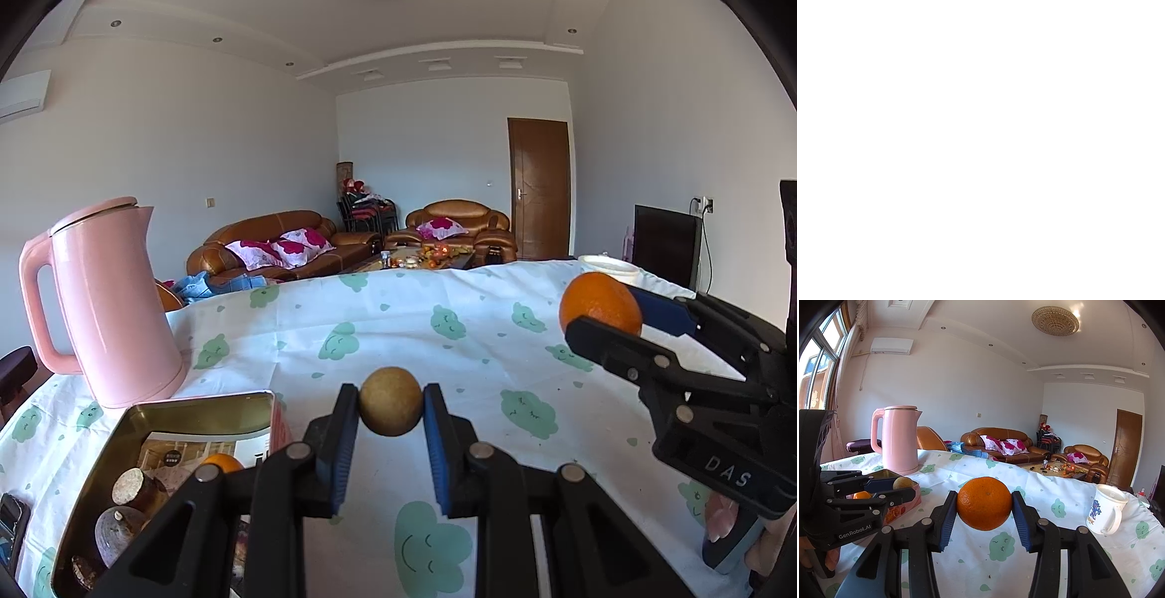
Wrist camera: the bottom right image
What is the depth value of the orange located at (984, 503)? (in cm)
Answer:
9.9 centimeters
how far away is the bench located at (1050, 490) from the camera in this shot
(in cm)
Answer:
35.7 centimeters
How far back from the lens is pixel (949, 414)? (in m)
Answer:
2.618 meters
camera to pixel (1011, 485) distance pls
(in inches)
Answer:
15.8 inches
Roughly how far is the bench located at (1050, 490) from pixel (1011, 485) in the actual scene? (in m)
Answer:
0.117 meters
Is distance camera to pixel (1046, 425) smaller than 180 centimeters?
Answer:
no
